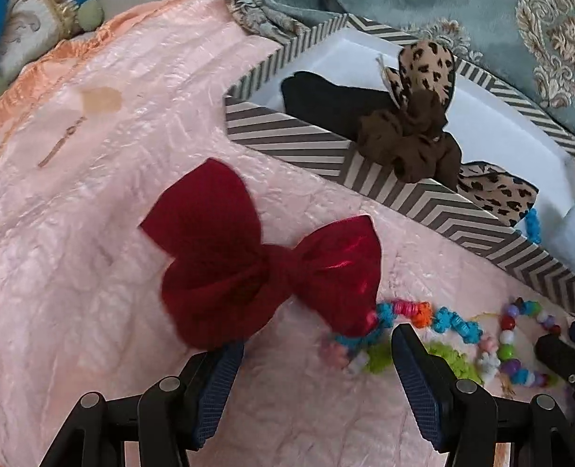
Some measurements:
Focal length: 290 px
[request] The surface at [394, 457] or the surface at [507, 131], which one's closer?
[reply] The surface at [394, 457].
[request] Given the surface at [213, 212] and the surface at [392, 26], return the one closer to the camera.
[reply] The surface at [213, 212].
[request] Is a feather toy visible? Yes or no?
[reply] No.
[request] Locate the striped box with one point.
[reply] [396, 197]
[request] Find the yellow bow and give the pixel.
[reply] The camera can't see the yellow bow from here.
